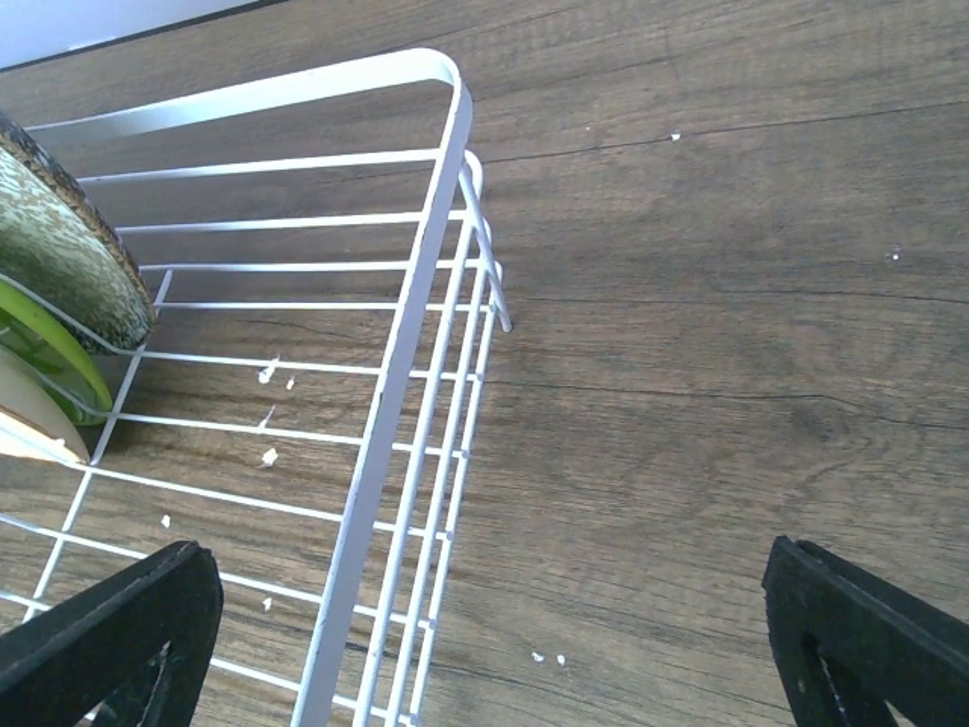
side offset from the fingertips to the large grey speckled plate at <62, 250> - Left 18.7 centimeters.
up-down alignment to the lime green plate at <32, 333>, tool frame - Down 2.4 centimeters.
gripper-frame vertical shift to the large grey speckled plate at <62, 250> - Up 0.8 centimeters.
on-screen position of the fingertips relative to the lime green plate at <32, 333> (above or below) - Below.
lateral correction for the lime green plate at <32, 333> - Left.
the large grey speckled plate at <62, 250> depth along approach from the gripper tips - 17.8 centimeters.
